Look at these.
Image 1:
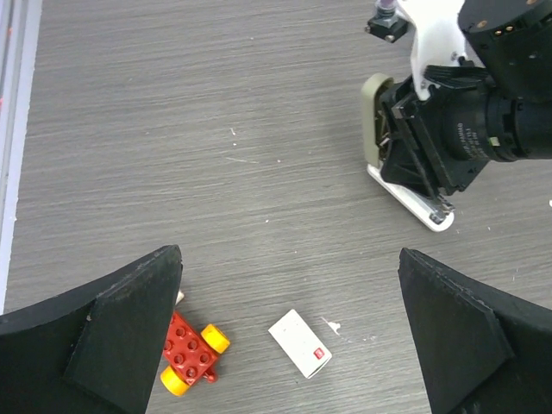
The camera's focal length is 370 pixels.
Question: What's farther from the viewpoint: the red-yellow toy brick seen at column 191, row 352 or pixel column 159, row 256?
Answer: The red-yellow toy brick seen at column 191, row 352

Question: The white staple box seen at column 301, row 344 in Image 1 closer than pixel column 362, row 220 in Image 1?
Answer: Yes

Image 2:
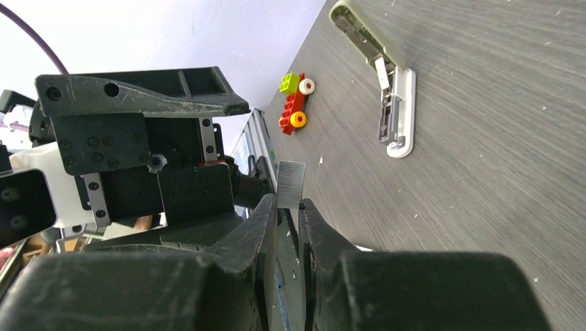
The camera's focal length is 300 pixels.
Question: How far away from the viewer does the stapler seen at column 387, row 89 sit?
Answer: 32.8 cm

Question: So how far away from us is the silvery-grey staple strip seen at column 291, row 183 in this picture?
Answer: 14.2 cm

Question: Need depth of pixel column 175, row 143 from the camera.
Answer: 21.2 cm

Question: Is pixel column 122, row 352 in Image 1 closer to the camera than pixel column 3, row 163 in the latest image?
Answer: Yes

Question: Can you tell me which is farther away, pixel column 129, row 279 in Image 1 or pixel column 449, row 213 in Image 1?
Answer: Pixel column 449, row 213 in Image 1

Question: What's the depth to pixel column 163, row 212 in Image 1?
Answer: 40.9 cm

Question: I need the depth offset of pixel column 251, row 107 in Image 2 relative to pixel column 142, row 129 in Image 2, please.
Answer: 62.7 cm

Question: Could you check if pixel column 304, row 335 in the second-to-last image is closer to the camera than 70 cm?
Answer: Yes

